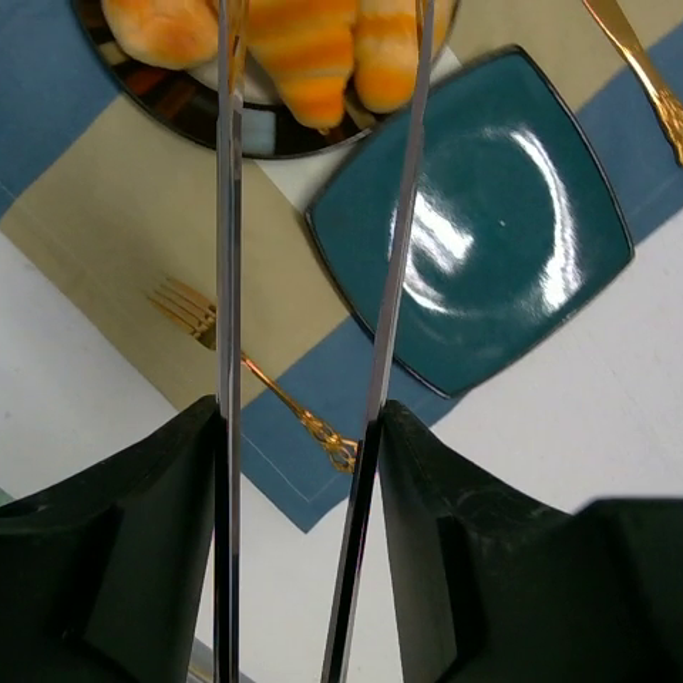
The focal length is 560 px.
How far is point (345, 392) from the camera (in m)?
0.406
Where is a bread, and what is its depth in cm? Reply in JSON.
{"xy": [171, 34], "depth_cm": 28.8}
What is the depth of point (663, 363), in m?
0.437
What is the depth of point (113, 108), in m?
0.331
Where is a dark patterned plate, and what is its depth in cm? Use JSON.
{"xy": [178, 98], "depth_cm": 32.2}
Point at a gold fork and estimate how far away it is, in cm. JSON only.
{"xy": [187, 306], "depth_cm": 37.3}
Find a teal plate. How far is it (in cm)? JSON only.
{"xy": [520, 238], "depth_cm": 37.3}
